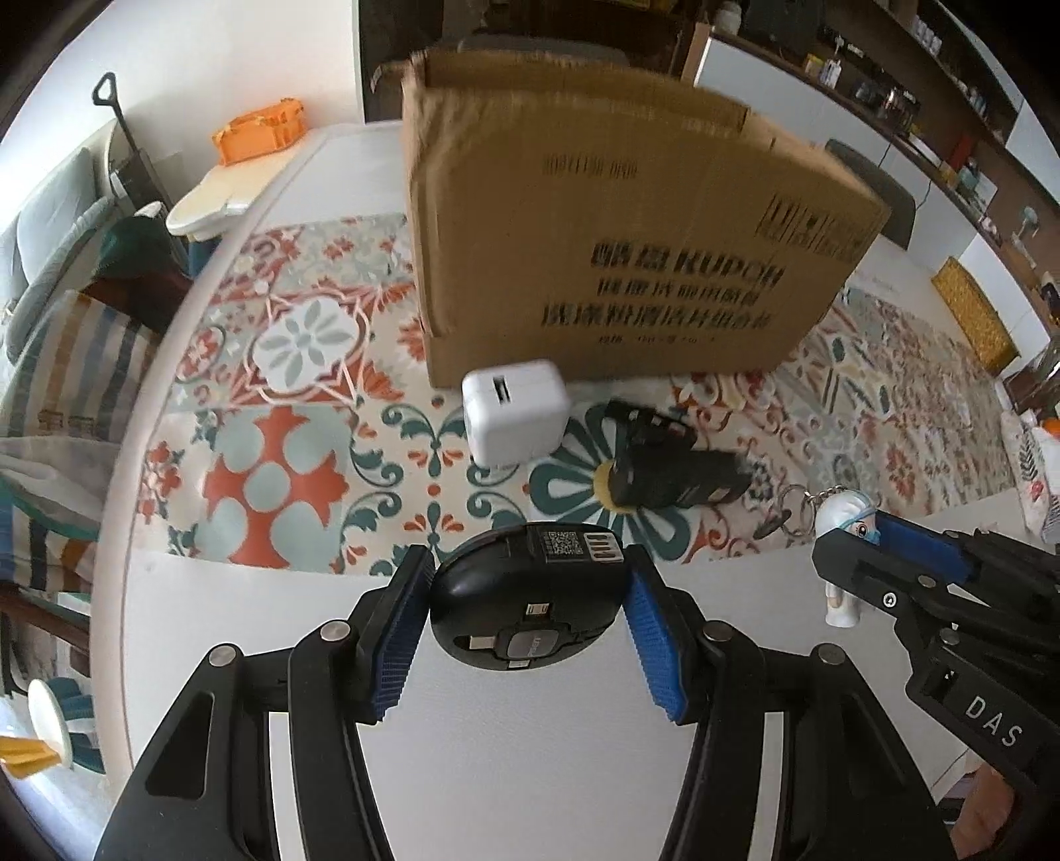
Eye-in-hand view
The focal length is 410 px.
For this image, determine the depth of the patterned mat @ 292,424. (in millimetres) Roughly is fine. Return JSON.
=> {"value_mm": 201}
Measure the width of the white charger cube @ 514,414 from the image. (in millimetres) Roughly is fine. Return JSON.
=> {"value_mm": 45}
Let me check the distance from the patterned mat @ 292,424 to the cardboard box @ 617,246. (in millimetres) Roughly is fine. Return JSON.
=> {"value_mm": 188}
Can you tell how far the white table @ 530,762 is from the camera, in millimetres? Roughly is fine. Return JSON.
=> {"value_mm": 141}
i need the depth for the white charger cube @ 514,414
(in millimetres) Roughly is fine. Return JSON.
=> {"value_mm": 168}
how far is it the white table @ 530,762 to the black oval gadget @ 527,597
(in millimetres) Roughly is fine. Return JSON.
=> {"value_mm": 111}
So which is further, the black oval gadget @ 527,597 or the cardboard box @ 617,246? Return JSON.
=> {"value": "cardboard box"}
